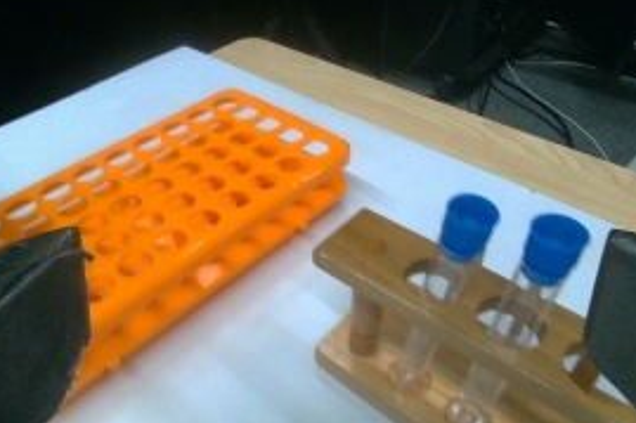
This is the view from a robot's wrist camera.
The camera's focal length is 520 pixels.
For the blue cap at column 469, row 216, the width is 1.5cm.
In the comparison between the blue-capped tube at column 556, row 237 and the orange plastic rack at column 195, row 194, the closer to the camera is the blue-capped tube.
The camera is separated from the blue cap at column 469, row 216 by 16.1cm.
